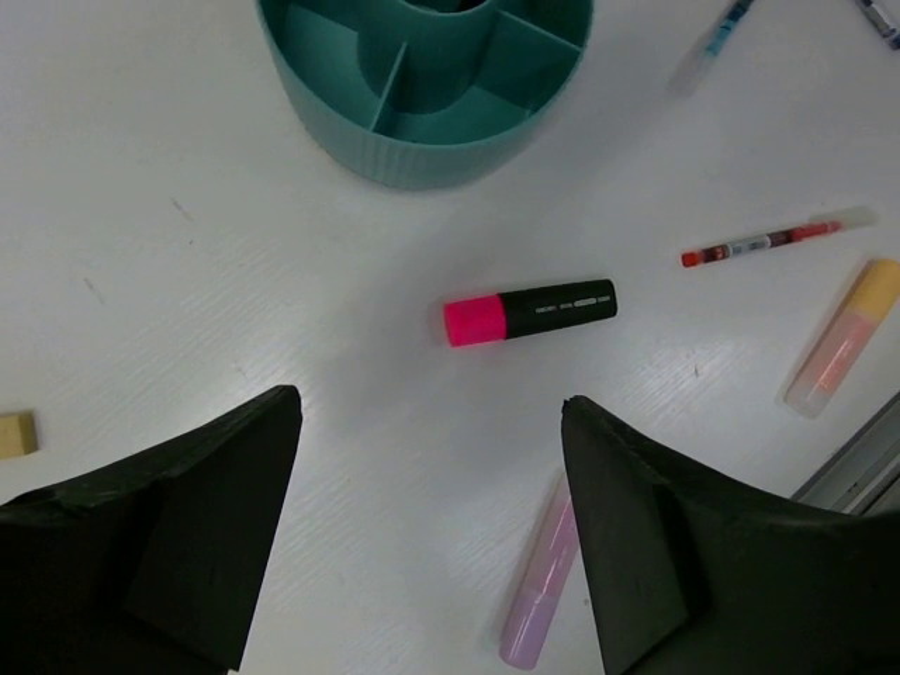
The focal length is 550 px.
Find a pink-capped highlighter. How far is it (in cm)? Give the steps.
Pixel: (530, 310)
Edges: (445, 326), (615, 298)
Size in the image = sqrt((615 - 445)^2 + (326 - 298)^2) = 172 px
Physical size: about 10.6 cm
Distance = focal length * physical size / size in the image = 550 * 10.6 / 172 = 33.9 cm
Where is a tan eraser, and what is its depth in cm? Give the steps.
Pixel: (16, 433)
Edges: (14, 412), (20, 456)
Size in the image = sqrt((20 - 14)^2 + (456 - 412)^2) = 44 px
Physical size: about 2.3 cm
Distance = focal length * physical size / size in the image = 550 * 2.3 / 44 = 28.8 cm
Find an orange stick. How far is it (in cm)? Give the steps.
Pixel: (844, 338)
Edges: (830, 325), (864, 347)
Size in the image = sqrt((864 - 830)^2 + (347 - 325)^2) = 40 px
Physical size: about 2.5 cm
Distance = focal length * physical size / size in the image = 550 * 2.5 / 40 = 34.4 cm
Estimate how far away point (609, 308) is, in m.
0.336
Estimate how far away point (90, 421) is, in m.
0.300
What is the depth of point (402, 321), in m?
0.327
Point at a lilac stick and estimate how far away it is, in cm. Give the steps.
Pixel: (543, 585)
Edges: (526, 566), (566, 580)
Size in the image = sqrt((566 - 526)^2 + (580 - 566)^2) = 42 px
Physical size: about 2.6 cm
Distance = focal length * physical size / size in the image = 550 * 2.6 / 42 = 34.0 cm
